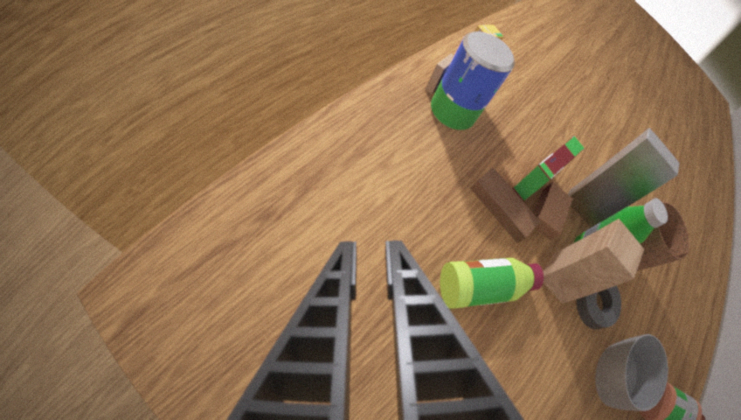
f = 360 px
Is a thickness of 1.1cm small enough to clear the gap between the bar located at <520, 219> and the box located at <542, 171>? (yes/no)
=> no
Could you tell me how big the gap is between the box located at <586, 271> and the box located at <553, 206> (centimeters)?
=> approximately 1.8cm
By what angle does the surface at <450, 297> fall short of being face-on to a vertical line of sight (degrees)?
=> approximately 90 deg
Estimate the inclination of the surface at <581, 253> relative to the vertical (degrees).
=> approximately 0 deg
